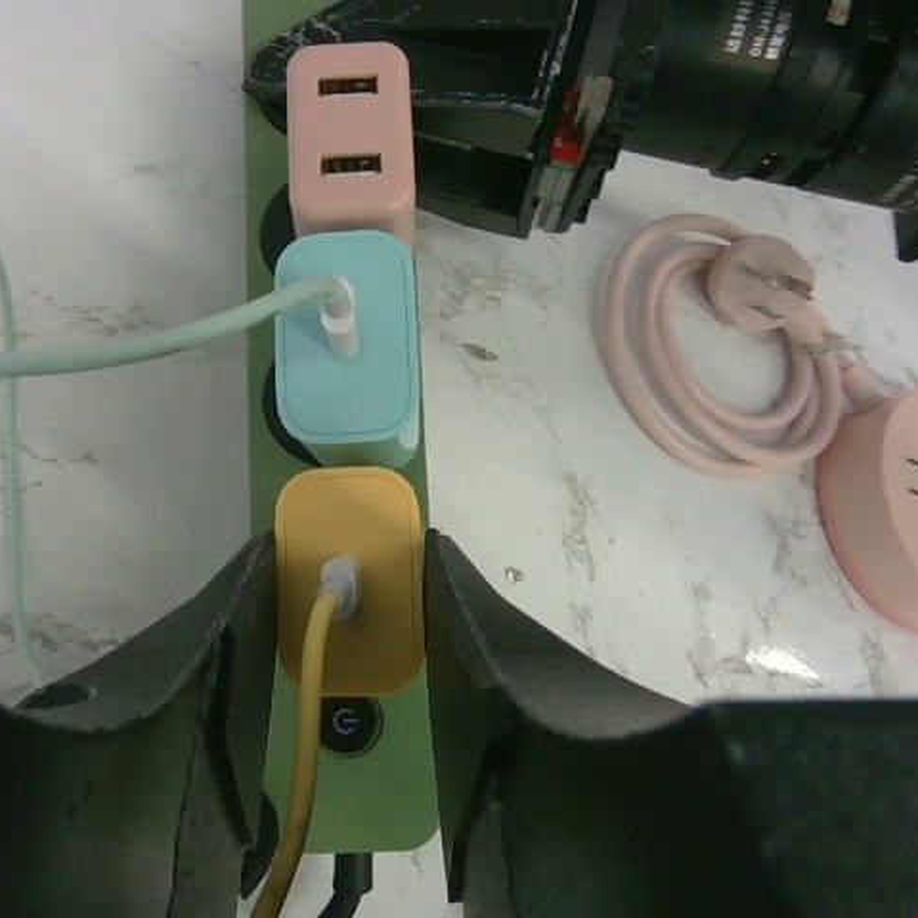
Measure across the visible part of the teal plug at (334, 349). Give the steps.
Actual size ≈ 2.7 cm
Edges: (276, 349), (417, 349)
Size in pixels = 417 - 276 = 141 px
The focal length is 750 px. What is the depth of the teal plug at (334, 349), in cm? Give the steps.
Distance from the camera = focal length × actual size / size in pixels = 750 × 2.7 / 141 = 14.4 cm
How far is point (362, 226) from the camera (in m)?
0.156
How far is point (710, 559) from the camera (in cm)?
28.1
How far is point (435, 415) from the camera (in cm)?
26.0
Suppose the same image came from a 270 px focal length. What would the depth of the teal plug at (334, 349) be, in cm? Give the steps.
Distance from the camera = focal length × actual size / size in pixels = 270 × 2.7 / 141 = 5.2 cm
